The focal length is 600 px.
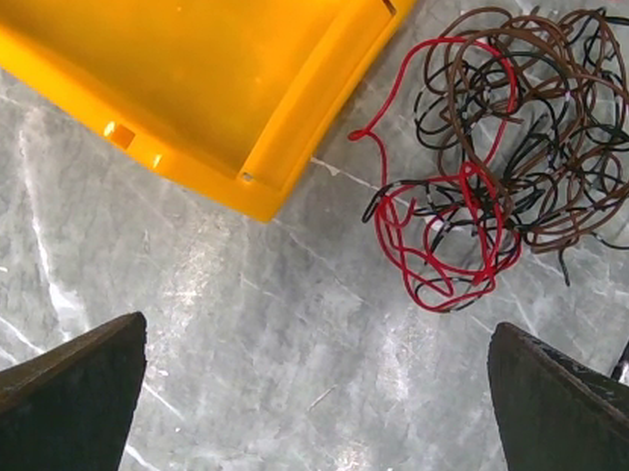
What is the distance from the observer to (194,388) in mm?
292

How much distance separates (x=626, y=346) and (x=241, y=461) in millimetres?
202

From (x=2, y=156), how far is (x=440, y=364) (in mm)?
233

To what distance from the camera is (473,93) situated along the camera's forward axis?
282 mm

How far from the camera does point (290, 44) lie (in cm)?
28.0

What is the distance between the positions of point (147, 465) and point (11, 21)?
22.1 cm

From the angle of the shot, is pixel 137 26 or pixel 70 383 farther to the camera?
pixel 137 26

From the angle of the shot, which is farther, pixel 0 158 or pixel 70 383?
pixel 0 158

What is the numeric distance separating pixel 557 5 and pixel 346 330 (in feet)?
0.61

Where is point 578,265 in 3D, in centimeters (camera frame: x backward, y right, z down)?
(-28.7, 13.0, 1.5)

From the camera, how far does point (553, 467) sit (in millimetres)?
100

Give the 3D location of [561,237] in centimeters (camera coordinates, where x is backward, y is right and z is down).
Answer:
(-28.5, 12.1, 0.1)

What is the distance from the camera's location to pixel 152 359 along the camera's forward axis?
0.29 meters

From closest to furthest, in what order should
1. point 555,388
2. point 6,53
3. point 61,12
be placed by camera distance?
1. point 555,388
2. point 6,53
3. point 61,12

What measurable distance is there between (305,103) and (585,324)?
176mm

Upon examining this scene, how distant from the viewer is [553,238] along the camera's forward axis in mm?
286

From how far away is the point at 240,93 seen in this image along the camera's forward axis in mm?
282

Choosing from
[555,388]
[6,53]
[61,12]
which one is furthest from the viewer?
[61,12]

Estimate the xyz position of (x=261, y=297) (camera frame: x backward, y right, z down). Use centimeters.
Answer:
(-28.9, -2.5, 3.0)

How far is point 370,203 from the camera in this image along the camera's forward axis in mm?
286

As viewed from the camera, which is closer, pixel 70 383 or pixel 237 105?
pixel 70 383

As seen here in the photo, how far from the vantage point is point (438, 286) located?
0.945 ft

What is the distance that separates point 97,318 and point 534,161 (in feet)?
0.74
